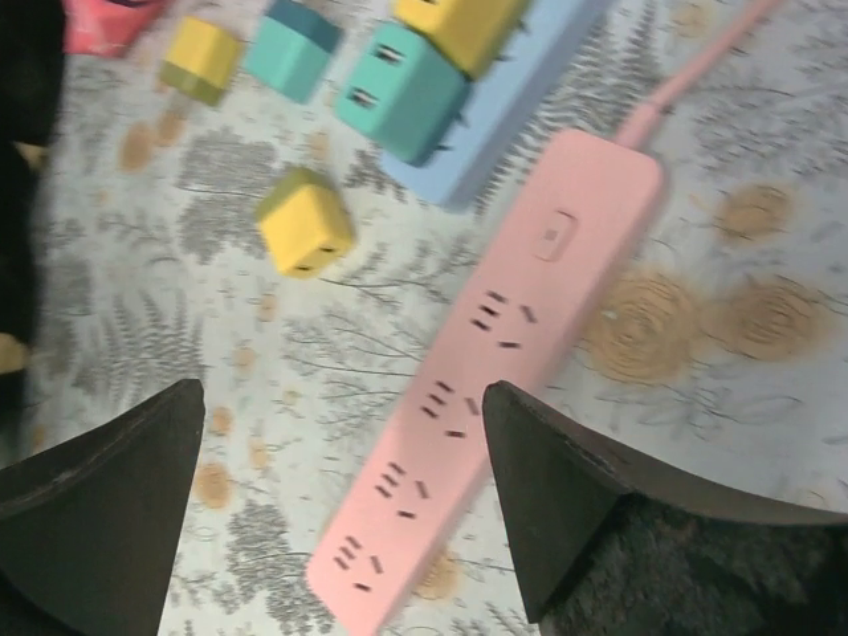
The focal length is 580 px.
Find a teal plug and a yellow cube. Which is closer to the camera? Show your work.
Teal plug: pixel (400, 100), depth ≈ 21.5 cm
Yellow cube: pixel (300, 215), depth ≈ 29.2 cm
Compare the depths: 21.5 < 29.2
Closer: teal plug
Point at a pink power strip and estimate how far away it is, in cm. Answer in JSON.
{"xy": [573, 228], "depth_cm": 20.8}
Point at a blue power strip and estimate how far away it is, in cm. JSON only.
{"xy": [510, 92], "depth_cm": 23.4}
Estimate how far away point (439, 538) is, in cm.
24.0
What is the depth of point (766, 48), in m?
0.20
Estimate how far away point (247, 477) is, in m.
0.34
